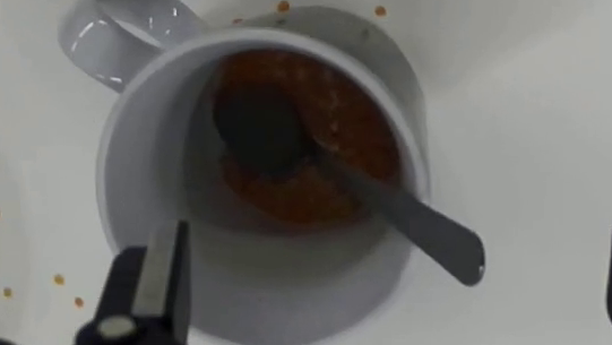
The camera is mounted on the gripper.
How far off is the spot at pixel (x=137, y=319) from whoever took this picture, in metres?
0.12 m
How far off is the spot at pixel (x=600, y=266) from whoever took this picture, in metres?
0.29 m
How far off is the spot at pixel (x=568, y=135) from whoever took this picture, in metres?
0.28 m
